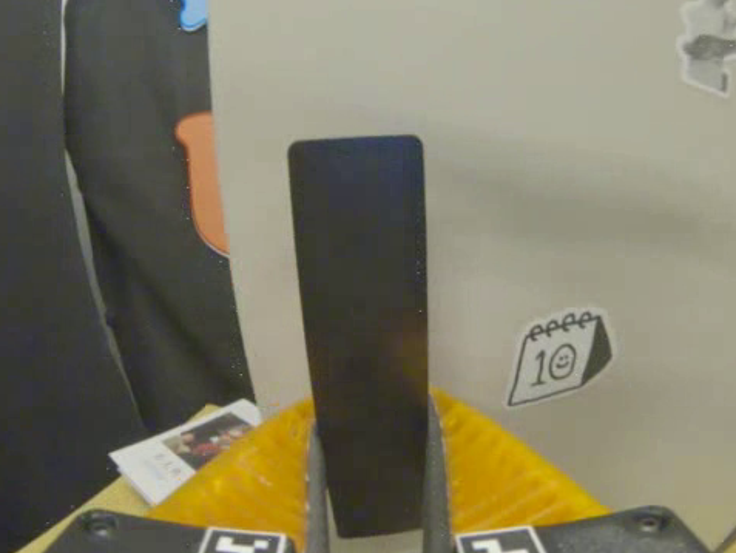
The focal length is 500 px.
Question: does the spot at pixel (x=104, y=249) exceed 2000 millimetres in distance from the camera
Answer yes or no.
Answer: no

Question: Of the small printed card at (x=184, y=447) and the spot at pixel (x=207, y=340), which has the smaller depth?
Answer: the small printed card at (x=184, y=447)

Question: How far from the camera would you say the spot at pixel (x=111, y=47) is? No need to be exact. Say it as you would aloud.
Answer: eight hundred twenty-two millimetres

Question: Estimate depth: the spot at pixel (x=184, y=172). No need to be exact. Say it as you would aloud.
Answer: eight hundred seventy-one millimetres

Question: What is the distance between the camera and the spot at pixel (x=8, y=312)? No need to be exact. Say it as you would aloud.
Answer: seven hundred ninety-six millimetres

Question: Given 500 millimetres, is the spot at pixel (x=36, y=45) nearer the camera than that? Answer yes or no.
Answer: no

Question: Tell me the distance from the viewpoint to the spot at pixel (x=20, y=329). No need to be exact. Say it as you would aloud.
Answer: eight hundred nineteen millimetres

